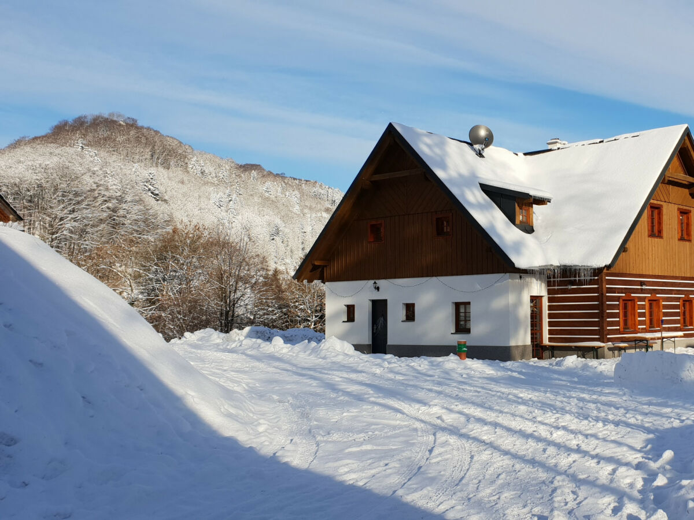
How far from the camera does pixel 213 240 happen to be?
118ft

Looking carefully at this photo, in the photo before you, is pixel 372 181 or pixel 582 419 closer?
pixel 582 419

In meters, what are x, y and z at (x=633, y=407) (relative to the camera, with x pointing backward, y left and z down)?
(-11.27, -4.67, 2.40)

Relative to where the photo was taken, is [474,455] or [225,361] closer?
[474,455]

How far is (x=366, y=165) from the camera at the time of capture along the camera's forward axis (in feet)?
75.9

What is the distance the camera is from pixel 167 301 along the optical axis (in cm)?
3344

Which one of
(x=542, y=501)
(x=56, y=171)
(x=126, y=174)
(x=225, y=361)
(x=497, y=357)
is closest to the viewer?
(x=542, y=501)

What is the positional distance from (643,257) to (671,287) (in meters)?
2.32

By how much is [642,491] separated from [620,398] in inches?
248

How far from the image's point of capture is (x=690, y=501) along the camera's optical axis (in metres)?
5.58

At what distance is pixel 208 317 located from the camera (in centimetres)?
3394

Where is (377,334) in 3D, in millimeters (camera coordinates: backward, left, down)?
(-24453, -1073, 2625)

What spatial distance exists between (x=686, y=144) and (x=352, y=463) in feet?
71.3

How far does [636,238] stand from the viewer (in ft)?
74.3

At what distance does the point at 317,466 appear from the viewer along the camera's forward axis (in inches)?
293

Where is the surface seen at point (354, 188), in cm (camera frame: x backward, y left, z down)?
(-2356, -27, -243)

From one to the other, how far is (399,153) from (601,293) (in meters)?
7.91

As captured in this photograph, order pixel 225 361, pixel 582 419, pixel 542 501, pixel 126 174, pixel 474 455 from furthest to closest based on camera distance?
pixel 126 174, pixel 225 361, pixel 582 419, pixel 474 455, pixel 542 501

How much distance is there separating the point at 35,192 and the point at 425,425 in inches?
1699

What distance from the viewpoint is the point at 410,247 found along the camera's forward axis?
23.3 m

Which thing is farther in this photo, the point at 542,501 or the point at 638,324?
the point at 638,324

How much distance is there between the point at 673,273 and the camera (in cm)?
2447

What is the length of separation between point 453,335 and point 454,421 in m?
12.3
